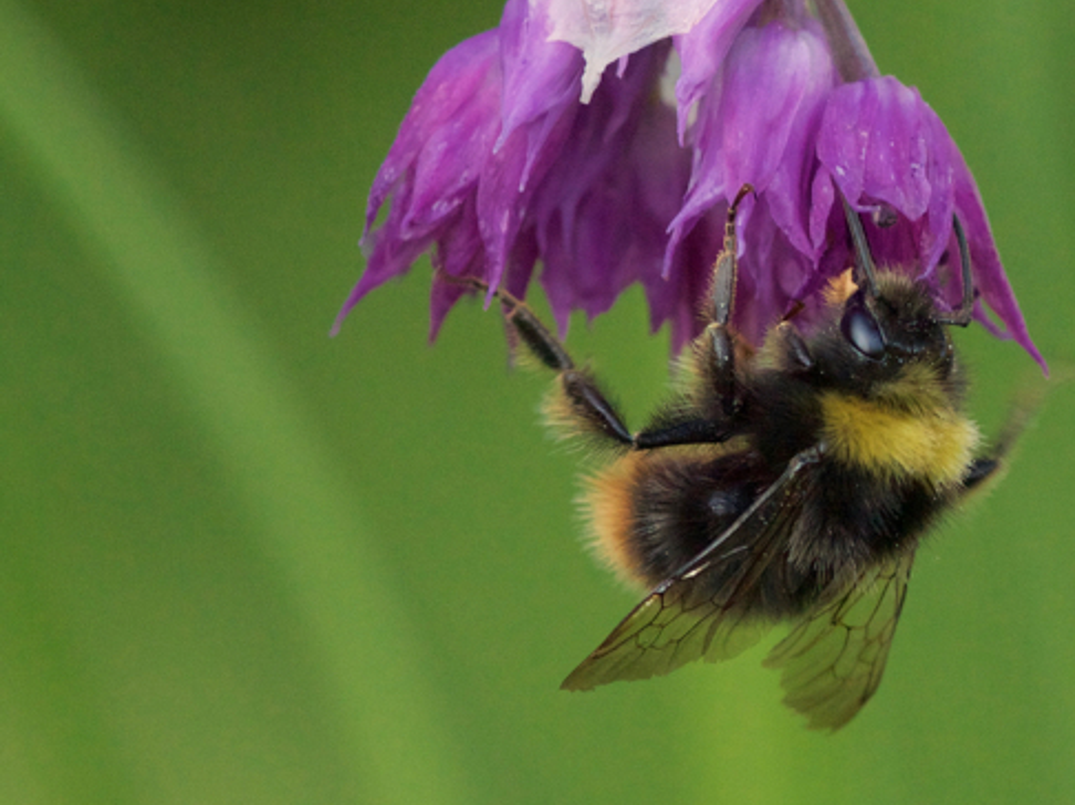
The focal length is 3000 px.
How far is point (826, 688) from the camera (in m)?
0.095
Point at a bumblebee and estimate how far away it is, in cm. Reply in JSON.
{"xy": [777, 481], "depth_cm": 9.0}
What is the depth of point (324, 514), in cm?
10.2
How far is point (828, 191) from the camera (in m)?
0.083
